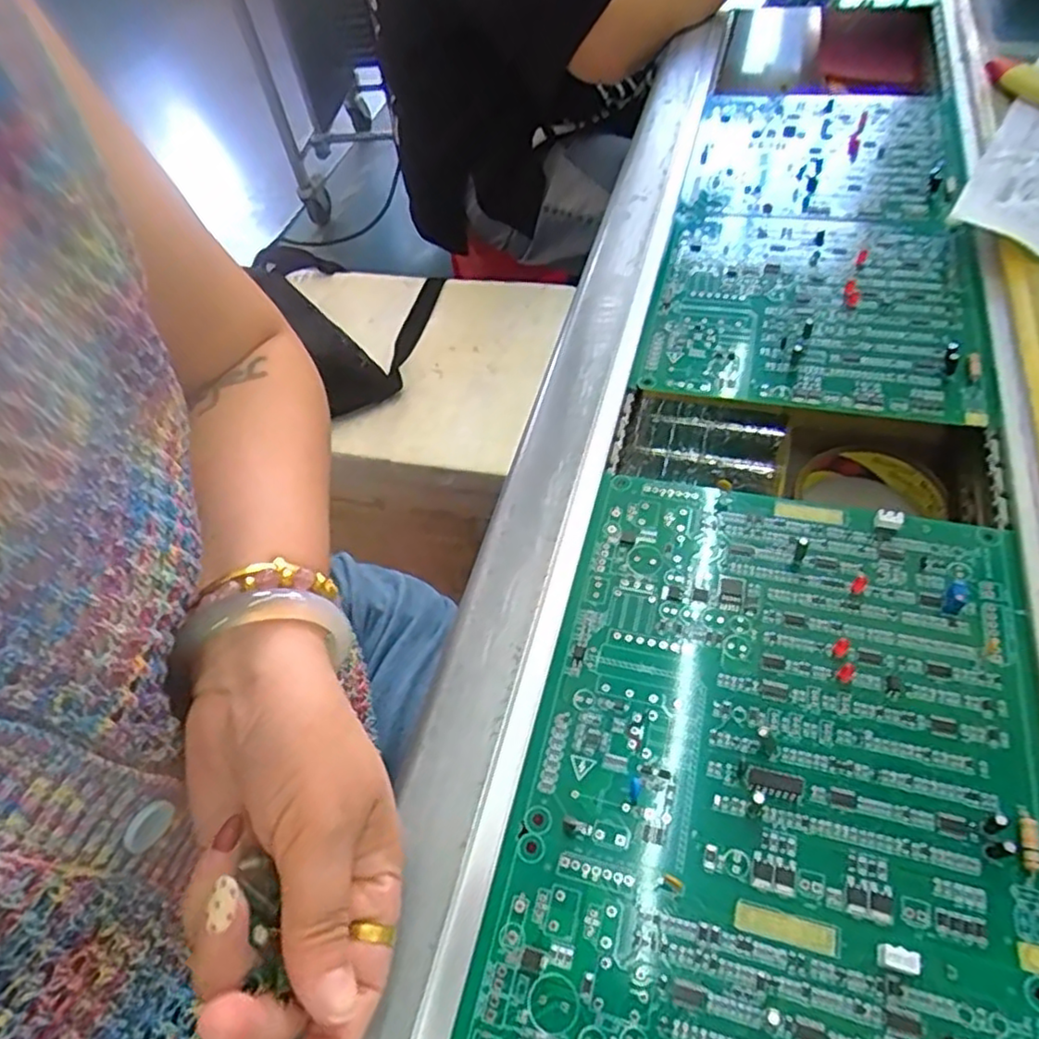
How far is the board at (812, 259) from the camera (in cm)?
46.7
